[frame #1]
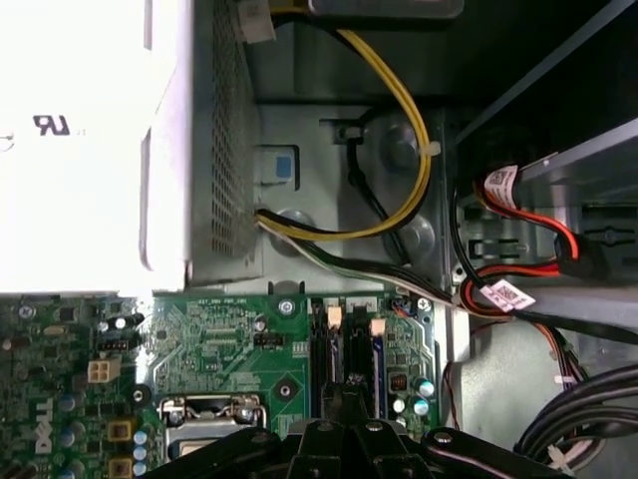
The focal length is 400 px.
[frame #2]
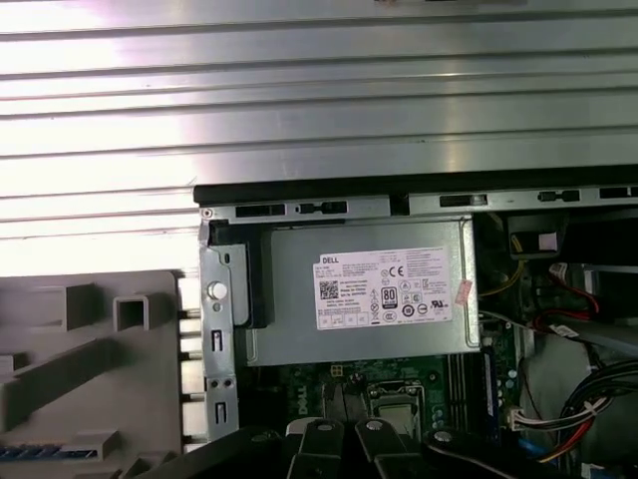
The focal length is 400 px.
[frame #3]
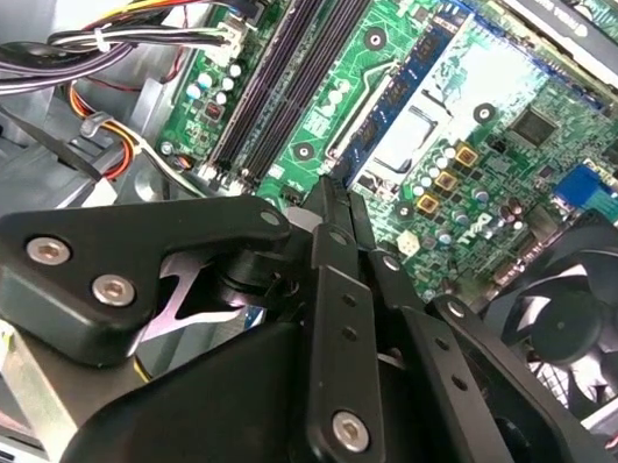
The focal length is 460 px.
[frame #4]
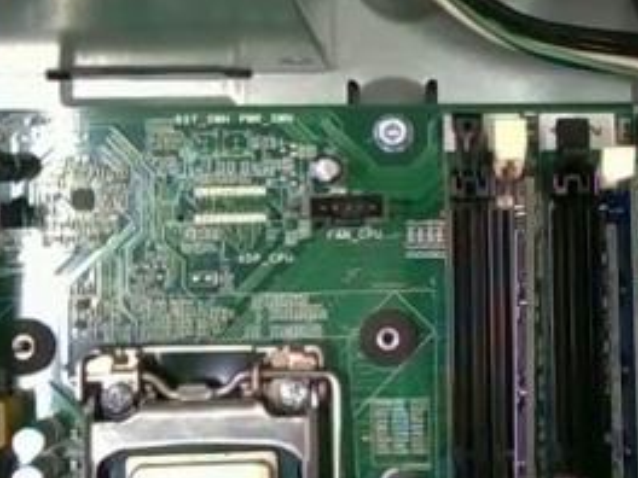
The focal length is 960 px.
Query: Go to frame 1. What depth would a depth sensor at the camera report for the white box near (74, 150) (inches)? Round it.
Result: 3 inches or so.
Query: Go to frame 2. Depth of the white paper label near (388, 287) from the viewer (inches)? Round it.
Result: Somewhere near 9 inches.
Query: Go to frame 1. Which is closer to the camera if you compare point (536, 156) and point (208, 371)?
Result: Point (536, 156) is the nearer one.
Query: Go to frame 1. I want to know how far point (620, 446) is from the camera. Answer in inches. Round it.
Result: The depth is 9 inches.
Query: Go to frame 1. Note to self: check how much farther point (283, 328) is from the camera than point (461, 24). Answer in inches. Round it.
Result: Point (283, 328) is 2 inches farther back.
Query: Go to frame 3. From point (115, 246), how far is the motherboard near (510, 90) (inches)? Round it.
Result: ~10 inches
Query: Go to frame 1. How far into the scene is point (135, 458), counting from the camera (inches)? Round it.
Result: The camera is 8 inches from point (135, 458).
